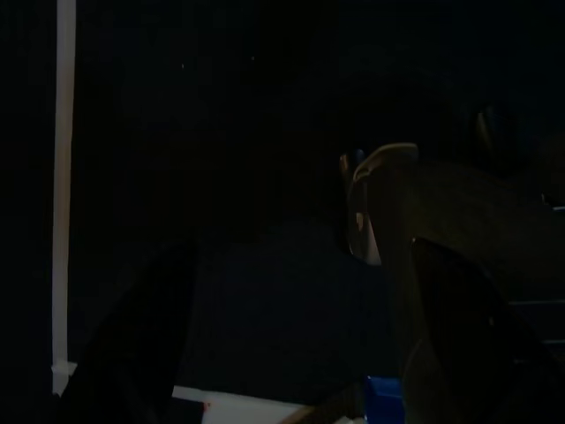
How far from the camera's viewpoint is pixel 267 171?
25.32 inches

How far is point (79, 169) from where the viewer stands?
2.133 feet

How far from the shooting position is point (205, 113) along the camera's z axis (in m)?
0.624

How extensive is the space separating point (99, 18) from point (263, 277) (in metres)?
0.526

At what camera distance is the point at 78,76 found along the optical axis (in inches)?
24.17

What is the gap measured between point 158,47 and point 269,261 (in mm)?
420

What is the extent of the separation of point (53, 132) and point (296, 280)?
1.681 feet

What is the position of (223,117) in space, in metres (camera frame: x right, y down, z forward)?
(-0.107, -0.163, 0.625)

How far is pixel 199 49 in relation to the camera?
60.1cm

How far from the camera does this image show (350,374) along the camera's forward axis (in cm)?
73.3

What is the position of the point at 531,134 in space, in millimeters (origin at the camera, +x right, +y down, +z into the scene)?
(422, -131, 614)

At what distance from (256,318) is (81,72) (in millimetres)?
542

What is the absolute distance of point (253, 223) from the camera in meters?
0.663

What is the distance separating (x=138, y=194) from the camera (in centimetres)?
65.9

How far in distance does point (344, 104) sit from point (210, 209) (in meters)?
0.302

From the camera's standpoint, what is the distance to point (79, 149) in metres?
0.642

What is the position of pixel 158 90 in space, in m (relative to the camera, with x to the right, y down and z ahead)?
(-0.218, -0.208, 0.617)

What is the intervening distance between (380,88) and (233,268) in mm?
415
